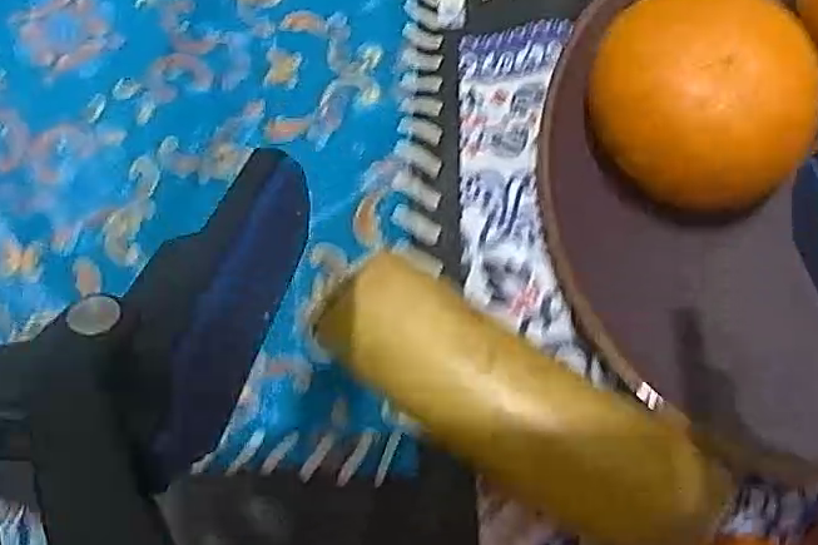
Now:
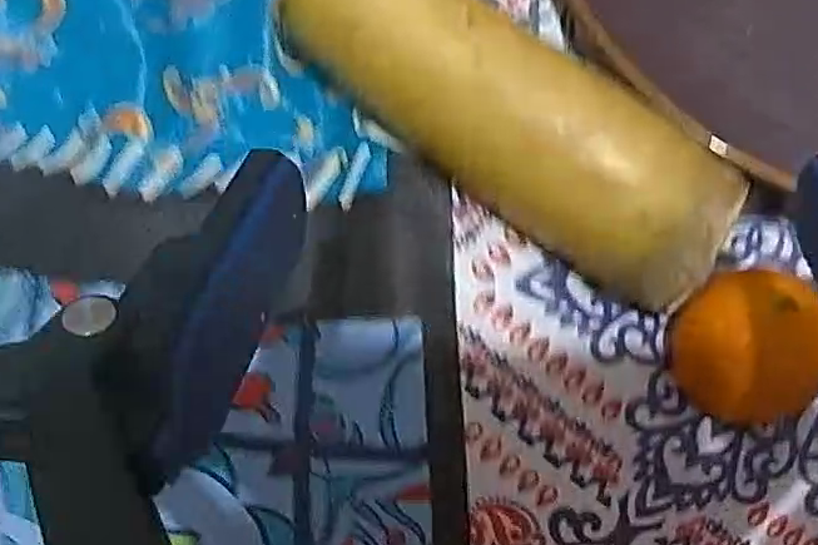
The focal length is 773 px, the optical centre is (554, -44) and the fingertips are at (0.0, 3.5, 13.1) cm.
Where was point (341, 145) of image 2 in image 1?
[373, 428]
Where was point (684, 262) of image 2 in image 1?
out of view
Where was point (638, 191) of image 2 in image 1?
[640, 495]
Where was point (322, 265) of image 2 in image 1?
[362, 536]
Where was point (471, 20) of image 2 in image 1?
[491, 351]
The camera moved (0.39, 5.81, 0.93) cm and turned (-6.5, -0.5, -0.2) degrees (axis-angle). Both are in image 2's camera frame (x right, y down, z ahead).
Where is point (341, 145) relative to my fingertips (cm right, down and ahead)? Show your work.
Match in image 1: (373, 428)
Lens distortion: too large to triangulate
Depth ≈ 16.9 cm
Right of the camera ≈ -4.9 cm
Down from the camera ≈ 4.3 cm
Offset = (right, down, depth) - fingertips = (-4.9, 4.3, 16.9) - (0.0, 3.5, 13.1) = (-4.9, 0.8, 3.8) cm
Is that point where the fingertips would close? no
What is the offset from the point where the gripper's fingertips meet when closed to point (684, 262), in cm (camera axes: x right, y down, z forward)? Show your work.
Match in image 1: out of view, so can't triangulate
Depth ≈ 13.6 cm
Right of the camera ≈ 2.5 cm
Down from the camera ≈ 5.8 cm
Offset = (right, down, depth) - fingertips = (2.5, 5.8, 13.6) - (0.0, 3.5, 13.1) = (2.5, 2.3, 0.5) cm
Is that point where the fingertips would close? no
